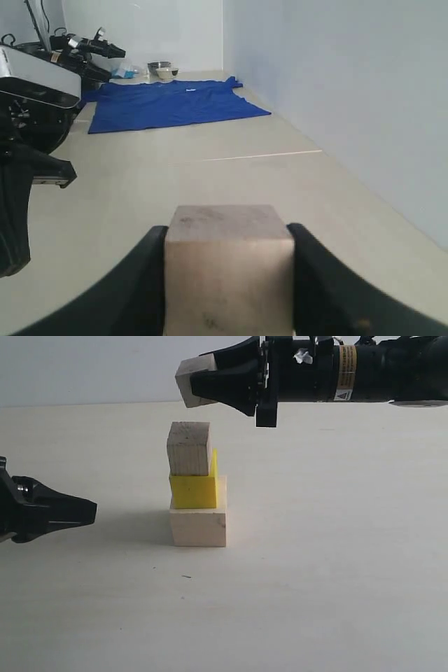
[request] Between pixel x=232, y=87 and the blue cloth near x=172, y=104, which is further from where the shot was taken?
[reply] pixel x=232, y=87
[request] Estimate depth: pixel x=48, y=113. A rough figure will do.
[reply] 1076 millimetres
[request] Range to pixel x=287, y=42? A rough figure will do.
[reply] 962 millimetres
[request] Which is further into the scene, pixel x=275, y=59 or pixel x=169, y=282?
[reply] pixel x=275, y=59
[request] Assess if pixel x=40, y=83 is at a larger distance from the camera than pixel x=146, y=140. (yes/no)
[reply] no
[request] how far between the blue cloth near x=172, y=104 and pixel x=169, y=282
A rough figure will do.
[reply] 1135 millimetres
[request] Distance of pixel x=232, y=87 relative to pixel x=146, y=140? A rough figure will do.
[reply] 589 millimetres
